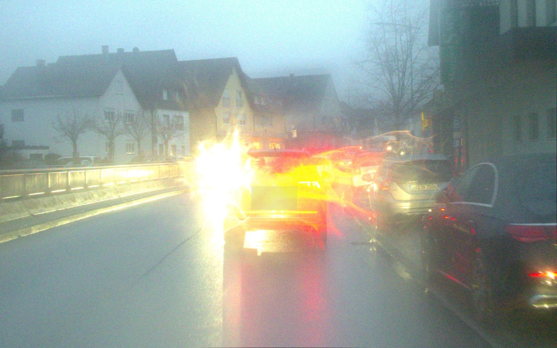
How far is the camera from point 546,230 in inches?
299

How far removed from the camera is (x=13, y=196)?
20.9m

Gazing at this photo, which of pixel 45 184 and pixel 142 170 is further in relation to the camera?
pixel 142 170

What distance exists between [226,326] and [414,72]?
16617 mm

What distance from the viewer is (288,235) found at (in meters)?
16.2

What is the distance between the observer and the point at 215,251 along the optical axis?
16084 mm

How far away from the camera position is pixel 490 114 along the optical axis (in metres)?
32.1

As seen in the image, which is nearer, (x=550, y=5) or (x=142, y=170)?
(x=550, y=5)

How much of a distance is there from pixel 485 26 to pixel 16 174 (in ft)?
66.0

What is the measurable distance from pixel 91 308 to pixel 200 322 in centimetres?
142

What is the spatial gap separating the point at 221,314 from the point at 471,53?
28.6 metres

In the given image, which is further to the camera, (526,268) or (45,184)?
(45,184)

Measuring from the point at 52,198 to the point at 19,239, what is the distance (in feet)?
21.9

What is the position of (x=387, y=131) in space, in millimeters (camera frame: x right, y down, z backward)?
(2756, -964, -24763)

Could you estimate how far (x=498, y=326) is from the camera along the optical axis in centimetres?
828

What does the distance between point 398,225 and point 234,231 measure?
4231 millimetres

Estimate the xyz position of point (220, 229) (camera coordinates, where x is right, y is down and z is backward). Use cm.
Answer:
(-93, 96, -1629)

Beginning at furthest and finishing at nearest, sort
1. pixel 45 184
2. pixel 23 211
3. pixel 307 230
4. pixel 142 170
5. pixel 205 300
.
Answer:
pixel 142 170 → pixel 45 184 → pixel 23 211 → pixel 307 230 → pixel 205 300

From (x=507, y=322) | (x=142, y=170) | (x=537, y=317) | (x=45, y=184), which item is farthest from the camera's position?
(x=142, y=170)

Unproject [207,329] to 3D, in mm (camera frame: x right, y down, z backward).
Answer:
(-615, 1414, -8899)

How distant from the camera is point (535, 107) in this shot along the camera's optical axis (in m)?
23.2

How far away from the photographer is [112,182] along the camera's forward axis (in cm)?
3066

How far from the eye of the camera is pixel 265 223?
1627 cm
